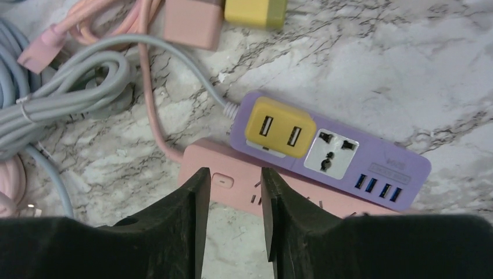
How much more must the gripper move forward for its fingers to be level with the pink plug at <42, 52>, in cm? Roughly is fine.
10 centimeters
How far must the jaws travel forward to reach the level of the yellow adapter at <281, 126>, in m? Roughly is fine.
0.05 meters
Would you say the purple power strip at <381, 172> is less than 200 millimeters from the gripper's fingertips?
Yep
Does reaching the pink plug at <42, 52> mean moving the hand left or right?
Left
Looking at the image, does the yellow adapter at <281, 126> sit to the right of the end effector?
Yep
